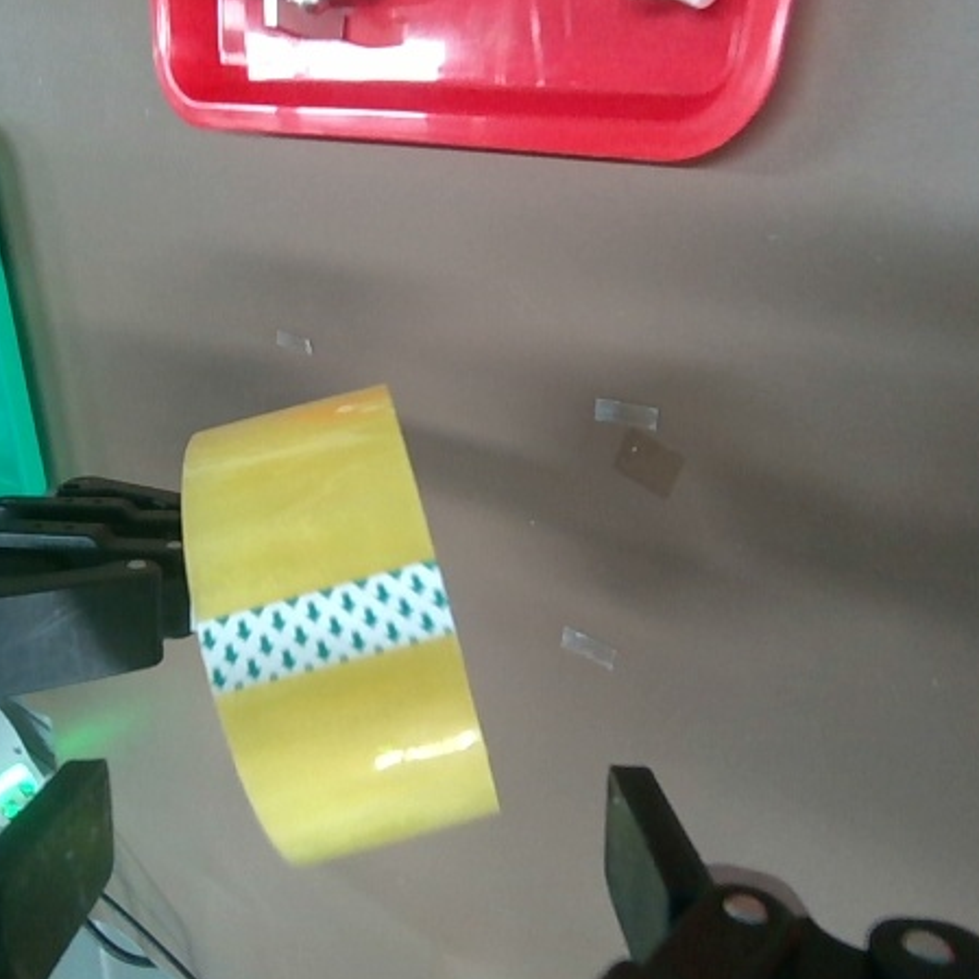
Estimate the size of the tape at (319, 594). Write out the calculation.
Real size ≈ 11.4 cm
Edge pixels: (272, 416), (379, 845)
Apparent size = √((379 - 272)² + (845 - 416)²) = 442 px
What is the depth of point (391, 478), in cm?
20.4
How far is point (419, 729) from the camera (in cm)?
19.5
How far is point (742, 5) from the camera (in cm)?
30.4
